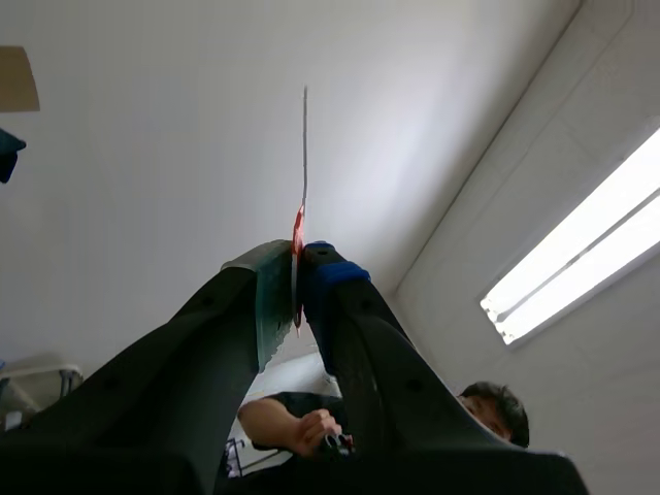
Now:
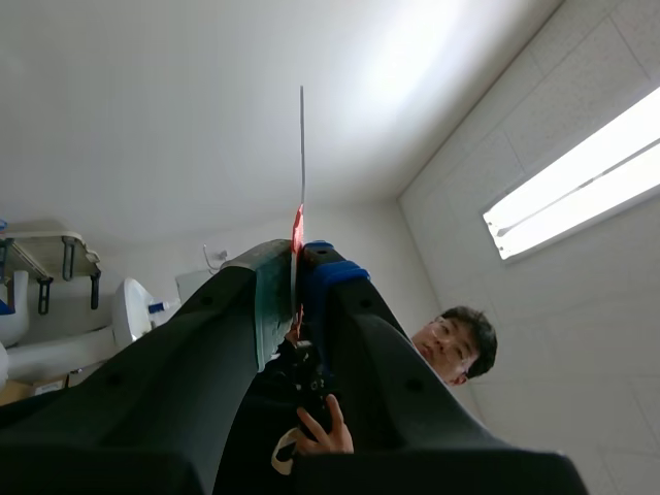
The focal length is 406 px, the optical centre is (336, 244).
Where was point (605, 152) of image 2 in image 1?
[582, 230]
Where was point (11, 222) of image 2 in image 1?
[10, 361]
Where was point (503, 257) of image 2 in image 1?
[507, 342]
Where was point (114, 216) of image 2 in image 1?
[114, 342]
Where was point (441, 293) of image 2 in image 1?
[453, 386]
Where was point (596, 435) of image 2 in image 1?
out of view
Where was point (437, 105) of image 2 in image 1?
[419, 205]
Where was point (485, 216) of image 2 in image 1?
[482, 303]
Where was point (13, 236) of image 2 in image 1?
[11, 375]
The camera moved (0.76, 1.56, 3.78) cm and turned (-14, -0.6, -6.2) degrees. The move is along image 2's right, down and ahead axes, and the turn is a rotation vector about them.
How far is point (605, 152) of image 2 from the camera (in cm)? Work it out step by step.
Match in image 1: (582, 230)
Lens distortion: small
Corrected for the turn = (582, 230) rotated by (14, 0.6, 6.2) degrees = (601, 156)
Disparity in x = 601 - 605 = -4 px, too small to triangulate
Depth by eye ≈ 137.7 cm
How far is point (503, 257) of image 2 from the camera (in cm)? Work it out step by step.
Match in image 1: (507, 342)
Lens distortion: small
Corrected for the turn = (507, 342) rotated by (14, 0.6, 6.2) degrees = (500, 259)
Disparity in x = 500 - 503 = -3 px, too small to triangulate
Depth by eye ≈ 199.2 cm
